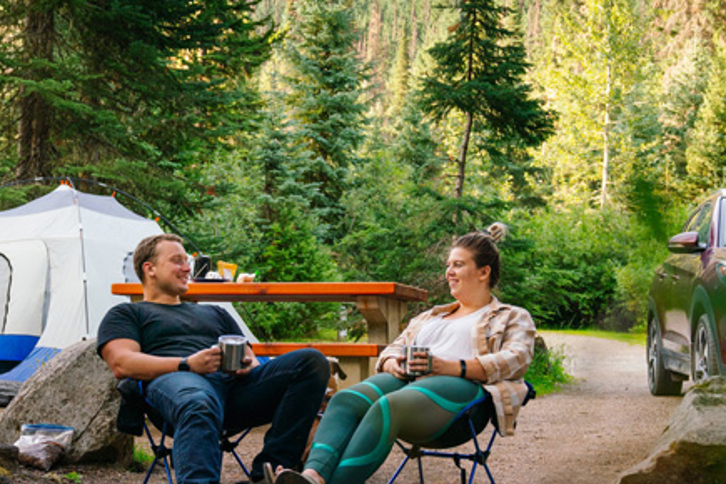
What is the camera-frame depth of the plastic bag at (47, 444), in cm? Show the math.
Edge pixels: (13, 444), (71, 444)
Real span across the line of sight ≈ 29.1 cm
Span in pixels = 71 − 13 = 58 px
Focal length ≈ 790 px
Depth = focal length × real span / span in pixels = 790 × 29.1 / 58 = 396.4 cm
